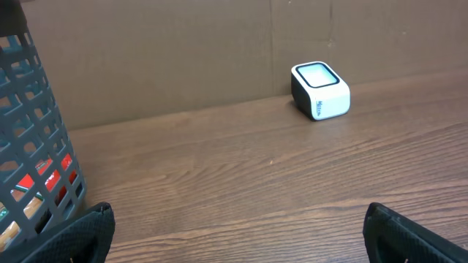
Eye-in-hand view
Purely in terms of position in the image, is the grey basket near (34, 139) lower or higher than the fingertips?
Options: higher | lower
higher
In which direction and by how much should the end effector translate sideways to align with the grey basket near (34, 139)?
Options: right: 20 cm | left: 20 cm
left: 20 cm
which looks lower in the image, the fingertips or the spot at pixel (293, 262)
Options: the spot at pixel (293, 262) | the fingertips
the spot at pixel (293, 262)
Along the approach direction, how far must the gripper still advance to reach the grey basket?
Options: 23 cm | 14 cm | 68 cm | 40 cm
14 cm
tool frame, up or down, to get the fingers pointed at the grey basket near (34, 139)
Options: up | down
down
